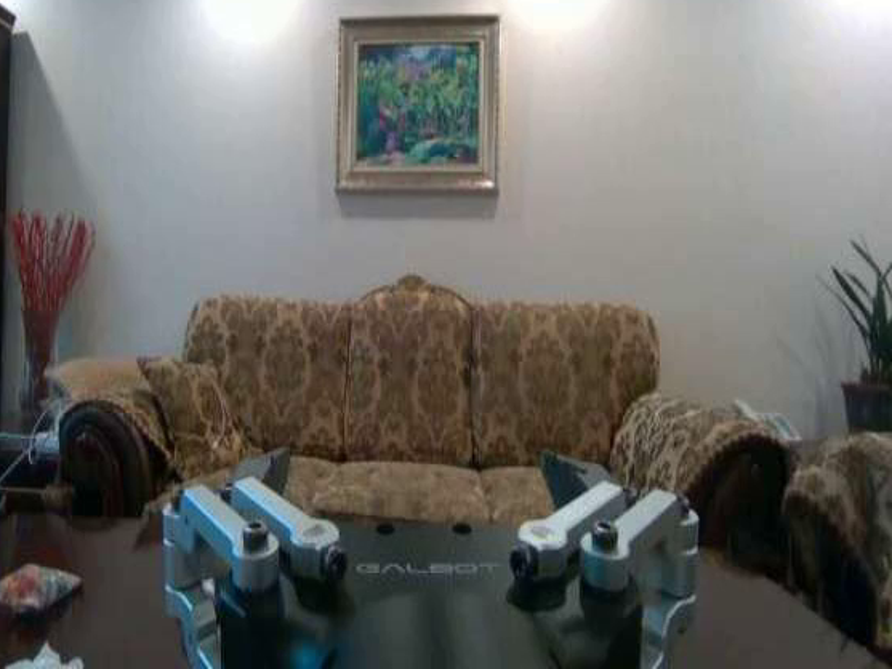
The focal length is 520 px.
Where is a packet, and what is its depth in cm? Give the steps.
Position in the image: (34, 588)
Endpoints: (19, 567), (48, 610)
Span in the image = √((48 − 19)² + (610 − 567)²) = 52 px
Physical span ≈ 7.8 cm
Depth = focal length × physical span / span in the image = 520 × 7.8 / 52 = 78.0 cm
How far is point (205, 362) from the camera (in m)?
2.234
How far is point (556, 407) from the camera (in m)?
2.038
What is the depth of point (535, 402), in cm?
205.2
